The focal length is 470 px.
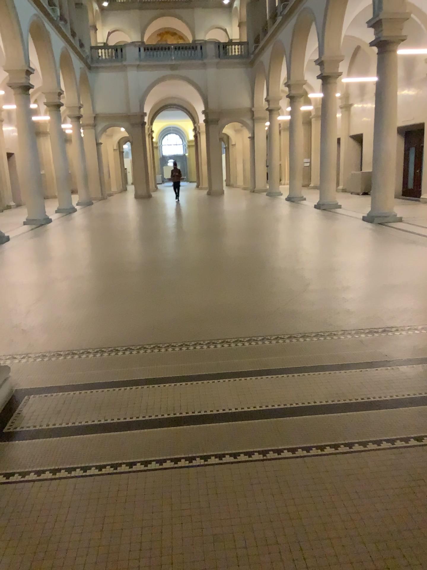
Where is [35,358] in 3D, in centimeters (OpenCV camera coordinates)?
(-151, 68, 403)

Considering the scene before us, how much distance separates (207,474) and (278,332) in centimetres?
212

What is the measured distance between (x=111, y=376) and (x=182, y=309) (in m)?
1.50

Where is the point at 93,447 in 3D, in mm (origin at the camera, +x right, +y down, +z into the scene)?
(-676, 957, 2682)

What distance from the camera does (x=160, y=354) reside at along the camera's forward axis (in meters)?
4.02

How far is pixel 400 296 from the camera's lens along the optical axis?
495cm

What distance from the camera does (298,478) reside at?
7.70ft

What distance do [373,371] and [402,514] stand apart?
4.90ft

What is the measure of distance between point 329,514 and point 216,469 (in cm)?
60

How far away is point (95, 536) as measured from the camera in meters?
2.03

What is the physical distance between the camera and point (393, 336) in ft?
13.6

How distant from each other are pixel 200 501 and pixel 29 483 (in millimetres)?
897

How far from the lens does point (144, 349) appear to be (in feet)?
13.5

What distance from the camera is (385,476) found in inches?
91.7

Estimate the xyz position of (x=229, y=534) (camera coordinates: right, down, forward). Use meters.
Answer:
(0.07, 1.08, 2.00)

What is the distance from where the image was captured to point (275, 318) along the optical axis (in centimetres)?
464

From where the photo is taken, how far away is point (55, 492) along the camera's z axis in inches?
91.7
